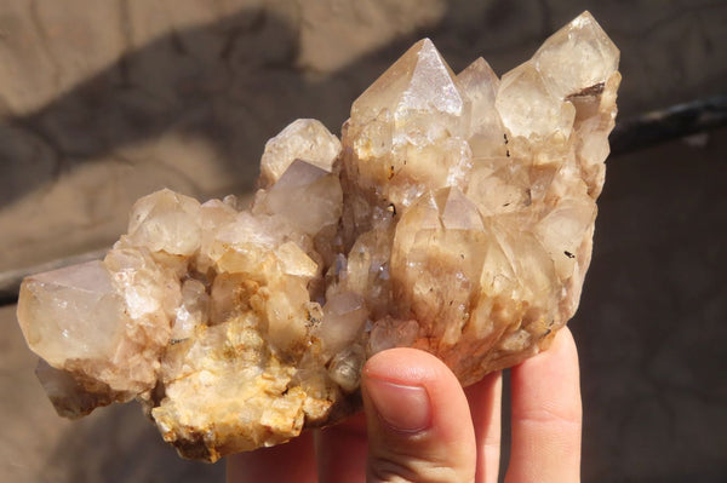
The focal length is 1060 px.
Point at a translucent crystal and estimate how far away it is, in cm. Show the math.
Position in the image: (348, 254)
Opposite edges: (52, 395), (610, 128)
Span in pixels = √((610 - 52)² + (395 - 128)²) = 619 px
Actual span ≈ 12.5 cm
Distance from the camera = focal length × actual span / span in pixels = 1060 × 12.5 / 619 = 21.4 cm
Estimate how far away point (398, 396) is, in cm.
19.7
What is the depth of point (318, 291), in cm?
22.4
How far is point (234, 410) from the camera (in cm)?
20.3
